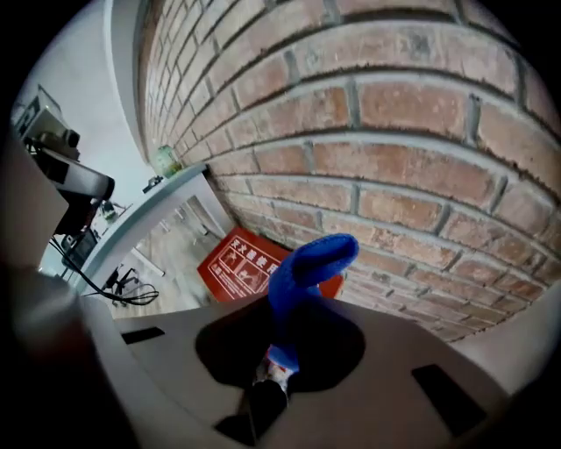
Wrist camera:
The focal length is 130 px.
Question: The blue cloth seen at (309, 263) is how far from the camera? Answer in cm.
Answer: 9.4cm

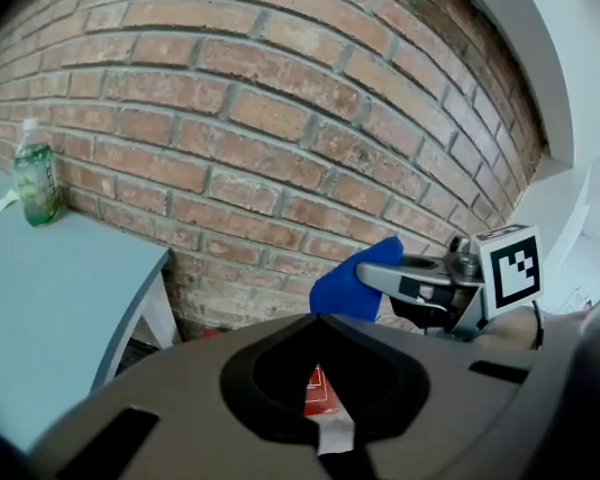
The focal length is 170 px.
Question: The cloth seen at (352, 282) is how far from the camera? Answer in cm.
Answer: 19.7cm

